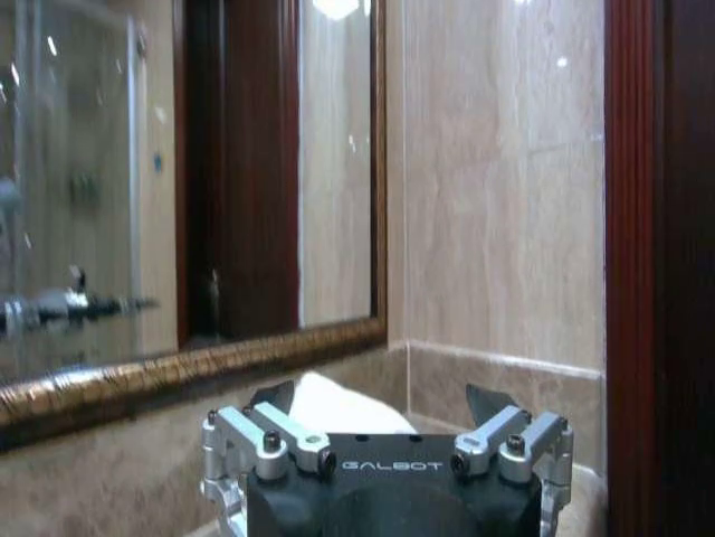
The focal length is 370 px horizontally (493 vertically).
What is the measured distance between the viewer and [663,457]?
1.784 feet

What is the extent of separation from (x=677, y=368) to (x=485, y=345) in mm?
303

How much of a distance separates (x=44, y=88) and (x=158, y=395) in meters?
0.62

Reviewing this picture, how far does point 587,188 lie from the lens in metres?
0.61

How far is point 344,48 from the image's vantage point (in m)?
0.96

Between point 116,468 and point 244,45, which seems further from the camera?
point 244,45

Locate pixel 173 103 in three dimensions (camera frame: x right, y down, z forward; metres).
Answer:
(-0.793, -0.530, 1.534)

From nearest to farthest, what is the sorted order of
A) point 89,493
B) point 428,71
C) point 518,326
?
point 89,493
point 518,326
point 428,71

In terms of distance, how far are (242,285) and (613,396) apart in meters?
1.19

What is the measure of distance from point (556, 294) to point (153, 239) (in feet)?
5.42

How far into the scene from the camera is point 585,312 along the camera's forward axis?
606mm

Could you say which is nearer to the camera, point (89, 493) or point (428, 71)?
point (89, 493)

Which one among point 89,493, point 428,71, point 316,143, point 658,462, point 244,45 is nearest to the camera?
point 89,493

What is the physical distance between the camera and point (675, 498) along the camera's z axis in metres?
0.58

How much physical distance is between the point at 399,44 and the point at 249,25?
77.7 centimetres

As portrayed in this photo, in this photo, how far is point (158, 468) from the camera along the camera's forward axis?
0.42m

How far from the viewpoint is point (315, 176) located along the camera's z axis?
1.01m

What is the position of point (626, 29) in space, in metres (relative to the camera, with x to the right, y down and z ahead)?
(0.401, -0.276, 0.556)

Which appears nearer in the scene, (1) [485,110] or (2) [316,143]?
(1) [485,110]

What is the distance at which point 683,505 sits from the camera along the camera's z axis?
0.60 metres

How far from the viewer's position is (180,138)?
146.1cm

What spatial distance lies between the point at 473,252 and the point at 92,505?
0.65 metres

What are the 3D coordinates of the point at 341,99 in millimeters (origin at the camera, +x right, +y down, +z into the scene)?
(-56, -341, 965)
